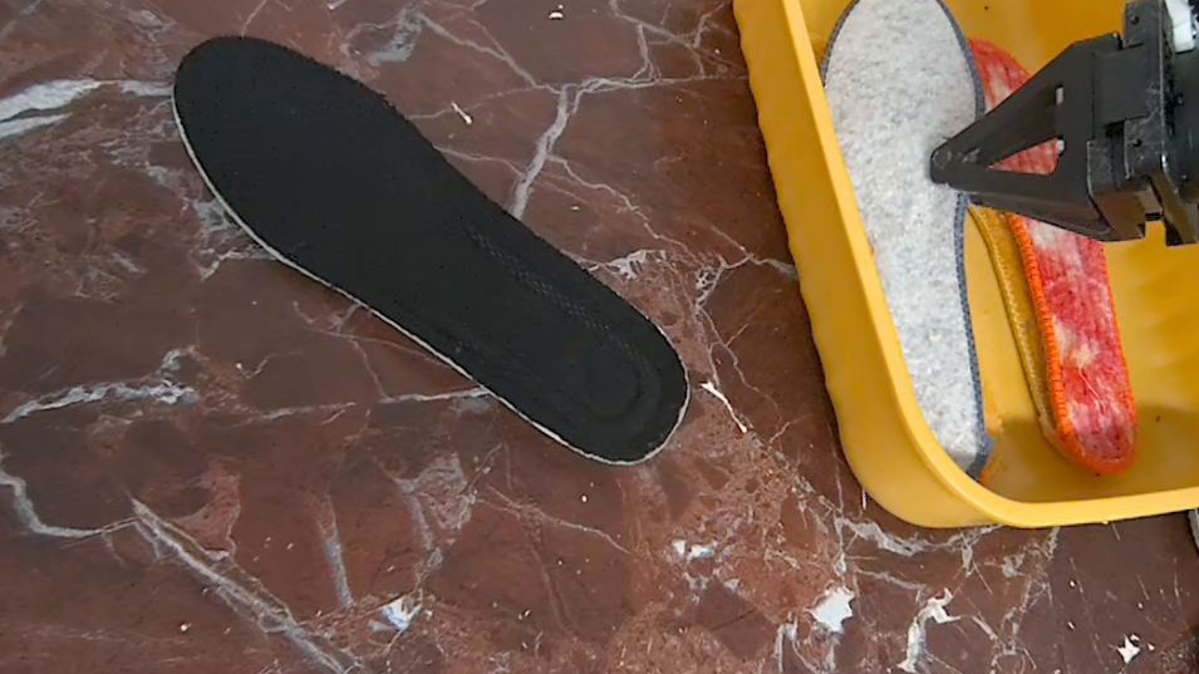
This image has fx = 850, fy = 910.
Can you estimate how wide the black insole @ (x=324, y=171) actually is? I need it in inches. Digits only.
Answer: 2.6
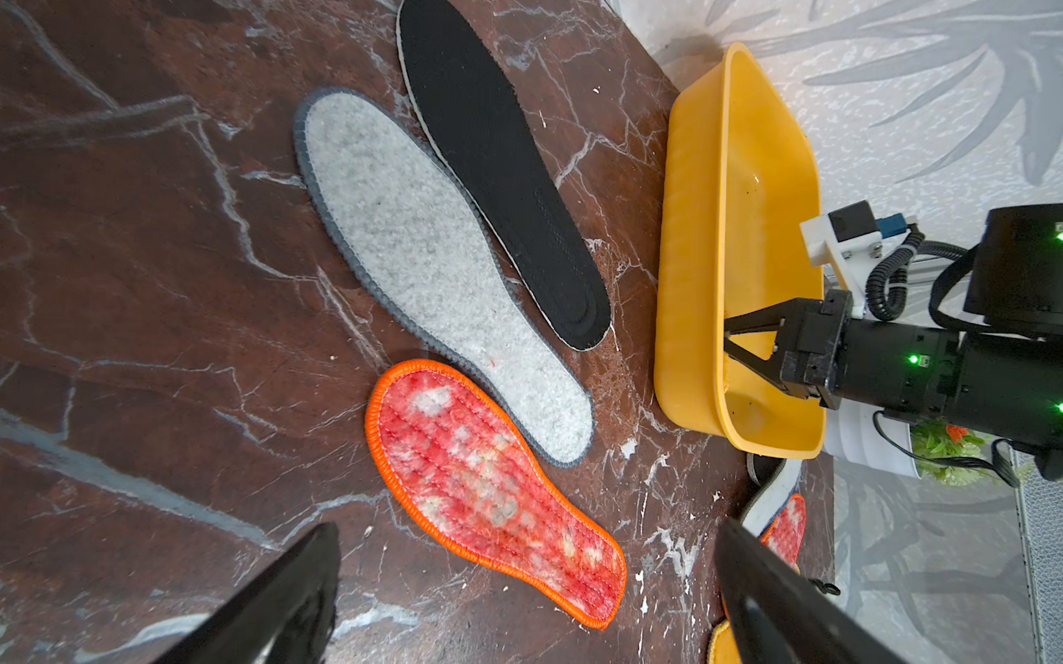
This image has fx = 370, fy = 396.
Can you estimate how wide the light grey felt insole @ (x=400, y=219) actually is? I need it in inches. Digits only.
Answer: 2.8
